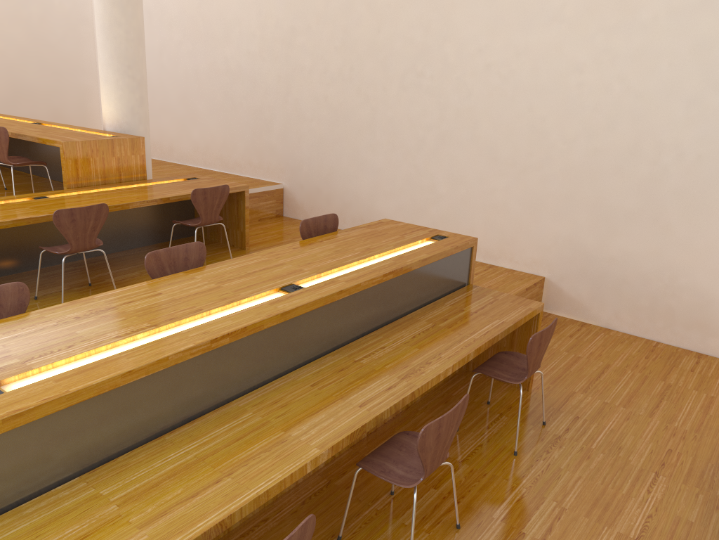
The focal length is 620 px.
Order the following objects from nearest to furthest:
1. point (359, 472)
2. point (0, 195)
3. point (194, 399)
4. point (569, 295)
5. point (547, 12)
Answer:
point (194, 399) → point (359, 472) → point (547, 12) → point (569, 295) → point (0, 195)

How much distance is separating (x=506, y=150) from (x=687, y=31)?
1.58 metres

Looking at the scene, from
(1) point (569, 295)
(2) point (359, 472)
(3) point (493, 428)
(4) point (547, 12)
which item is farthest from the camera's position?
(1) point (569, 295)

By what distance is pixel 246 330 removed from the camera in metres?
2.58

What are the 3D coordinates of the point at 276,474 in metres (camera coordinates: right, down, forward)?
(-0.28, 0.70, 2.14)

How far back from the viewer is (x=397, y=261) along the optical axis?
140 inches

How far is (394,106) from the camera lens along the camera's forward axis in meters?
5.99

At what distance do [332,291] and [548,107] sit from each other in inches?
119

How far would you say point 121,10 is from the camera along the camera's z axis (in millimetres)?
5610

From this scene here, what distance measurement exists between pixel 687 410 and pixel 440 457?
87.6 inches

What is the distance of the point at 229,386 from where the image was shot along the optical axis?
259 centimetres

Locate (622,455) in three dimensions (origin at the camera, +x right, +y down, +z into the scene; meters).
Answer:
(1.44, 1.02, 3.42)

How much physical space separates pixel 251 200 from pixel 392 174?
5.33 feet

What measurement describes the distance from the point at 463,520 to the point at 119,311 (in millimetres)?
1794

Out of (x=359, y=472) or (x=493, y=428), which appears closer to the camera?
(x=359, y=472)

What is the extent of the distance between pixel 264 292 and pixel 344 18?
409 centimetres

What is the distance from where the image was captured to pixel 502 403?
3.90 m

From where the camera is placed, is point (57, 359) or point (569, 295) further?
point (569, 295)

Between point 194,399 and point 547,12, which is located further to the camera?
point 547,12

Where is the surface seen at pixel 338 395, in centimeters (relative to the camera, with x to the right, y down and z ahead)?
(-9, 54, 268)

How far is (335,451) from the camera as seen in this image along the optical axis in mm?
2346

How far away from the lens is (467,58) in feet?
17.8

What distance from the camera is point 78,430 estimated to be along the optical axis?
2.06 metres
